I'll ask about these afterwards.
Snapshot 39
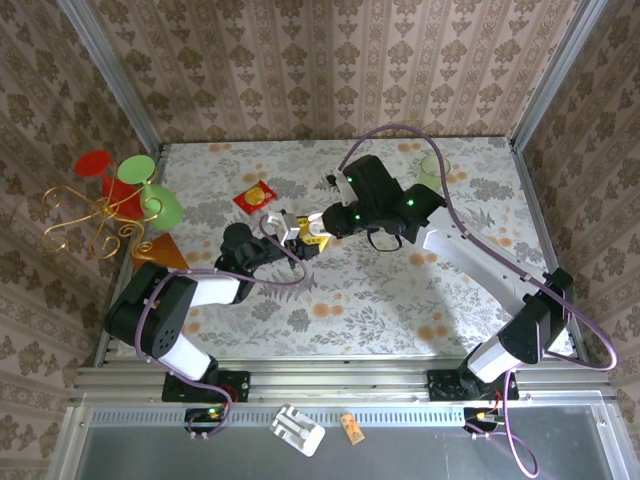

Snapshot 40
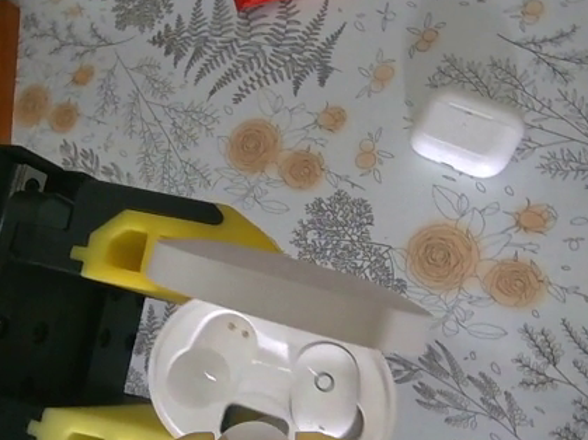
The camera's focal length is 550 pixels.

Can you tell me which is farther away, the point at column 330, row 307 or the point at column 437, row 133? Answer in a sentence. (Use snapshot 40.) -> Between the point at column 330, row 307 and the point at column 437, row 133, the greater distance from the camera belongs to the point at column 437, row 133.
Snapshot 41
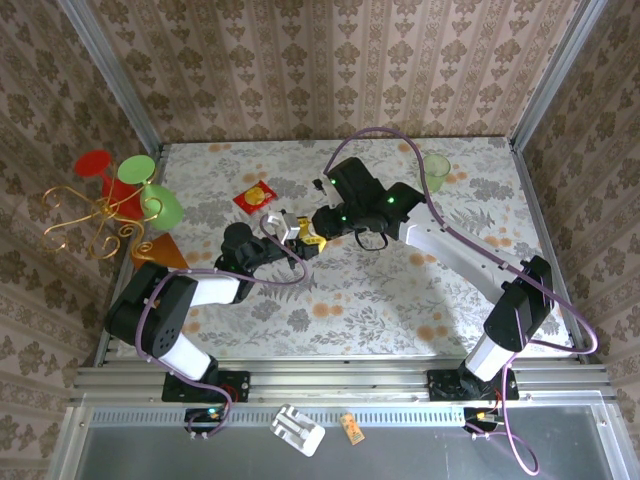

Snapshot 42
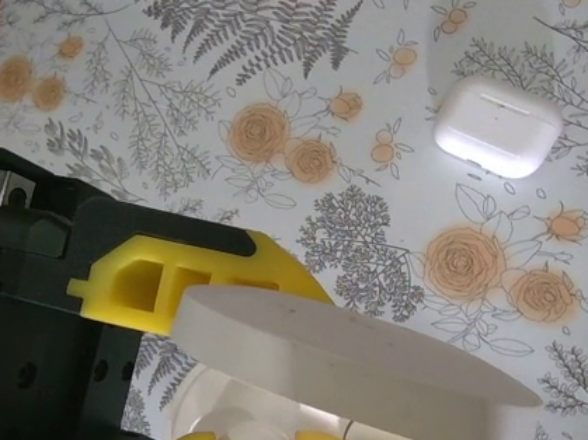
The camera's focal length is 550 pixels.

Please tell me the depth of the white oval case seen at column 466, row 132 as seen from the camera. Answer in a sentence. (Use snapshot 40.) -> The white oval case seen at column 466, row 132 is at a depth of 32 centimeters.
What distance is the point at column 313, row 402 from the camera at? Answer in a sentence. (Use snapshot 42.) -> The picture puts the point at column 313, row 402 at a depth of 7 centimeters.
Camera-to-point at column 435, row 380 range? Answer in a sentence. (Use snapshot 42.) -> The distance from the camera to the point at column 435, row 380 comes out to 7 centimeters.
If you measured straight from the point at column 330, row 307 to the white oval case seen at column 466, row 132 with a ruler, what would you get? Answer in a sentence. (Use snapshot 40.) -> The estimated distance from the white oval case seen at column 466, row 132 to the point at column 330, row 307 is 26 centimeters.
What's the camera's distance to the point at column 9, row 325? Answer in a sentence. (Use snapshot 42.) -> The point at column 9, row 325 lies at roughly 12 centimeters from the camera.
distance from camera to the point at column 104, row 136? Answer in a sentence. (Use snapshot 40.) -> From the lens, the point at column 104, row 136 is about 43 centimeters away.
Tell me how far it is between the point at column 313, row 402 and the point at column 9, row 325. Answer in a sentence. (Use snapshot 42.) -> Measured in 3D, the distance from the point at column 313, row 402 to the point at column 9, row 325 is 8 centimeters.
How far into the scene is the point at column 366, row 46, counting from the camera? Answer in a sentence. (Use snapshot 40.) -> The picture puts the point at column 366, row 46 at a depth of 38 centimeters.
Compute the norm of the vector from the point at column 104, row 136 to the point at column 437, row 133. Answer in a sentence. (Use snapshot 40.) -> Taking depth into account, the point at column 104, row 136 and the point at column 437, row 133 are 25 centimeters apart.
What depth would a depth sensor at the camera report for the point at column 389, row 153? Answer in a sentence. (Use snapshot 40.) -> The point at column 389, row 153 sits 36 centimeters from the camera.
